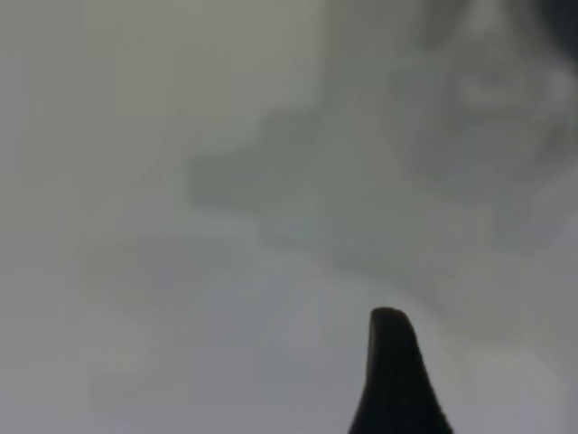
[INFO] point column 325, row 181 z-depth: 21.4 cm
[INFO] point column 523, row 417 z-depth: 25.9 cm
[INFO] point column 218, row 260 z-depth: 23.4 cm
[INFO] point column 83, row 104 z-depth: 22.4 cm
